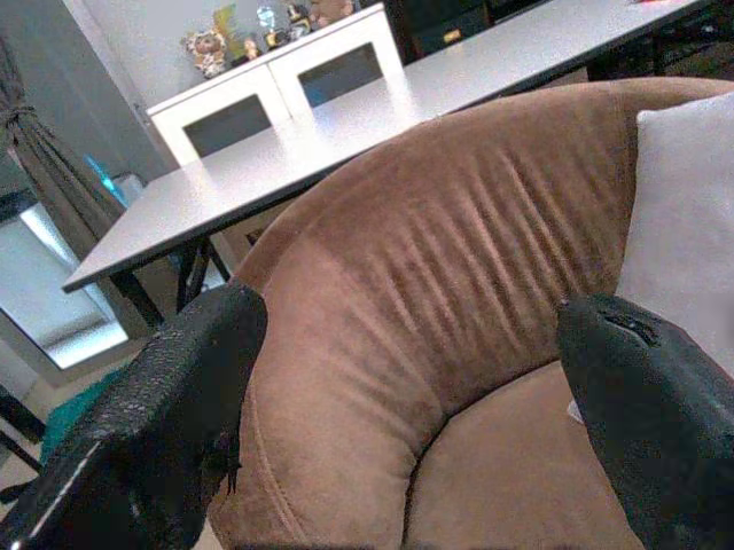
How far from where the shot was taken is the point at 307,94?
1.35 m

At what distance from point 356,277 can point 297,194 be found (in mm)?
261

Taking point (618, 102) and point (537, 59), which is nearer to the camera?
point (618, 102)

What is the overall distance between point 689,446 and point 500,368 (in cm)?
63.5

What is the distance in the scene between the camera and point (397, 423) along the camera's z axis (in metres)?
0.60

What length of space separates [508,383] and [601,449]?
644mm

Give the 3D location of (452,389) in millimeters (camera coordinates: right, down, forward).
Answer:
(112, 163, 660)

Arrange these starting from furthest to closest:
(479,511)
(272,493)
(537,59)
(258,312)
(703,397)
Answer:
1. (537,59)
2. (479,511)
3. (272,493)
4. (258,312)
5. (703,397)

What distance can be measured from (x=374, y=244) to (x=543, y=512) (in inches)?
14.55

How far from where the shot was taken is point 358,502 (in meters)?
0.50

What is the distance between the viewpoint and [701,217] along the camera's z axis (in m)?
0.47

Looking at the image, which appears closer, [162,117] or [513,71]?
[513,71]

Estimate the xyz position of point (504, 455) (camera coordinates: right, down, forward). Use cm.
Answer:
(16.6, 23.0, 59.1)

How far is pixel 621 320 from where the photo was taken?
0.08 m

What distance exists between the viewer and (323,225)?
24.81 inches

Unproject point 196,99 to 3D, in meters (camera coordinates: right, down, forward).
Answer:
(-0.483, -0.478, 1.287)

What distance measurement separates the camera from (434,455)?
64.1cm

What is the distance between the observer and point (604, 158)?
2.068 ft

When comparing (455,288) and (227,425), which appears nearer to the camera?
(227,425)

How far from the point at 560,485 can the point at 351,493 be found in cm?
23.5

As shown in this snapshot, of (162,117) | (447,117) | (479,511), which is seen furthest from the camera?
(162,117)

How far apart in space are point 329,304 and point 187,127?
972 millimetres

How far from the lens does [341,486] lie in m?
0.49
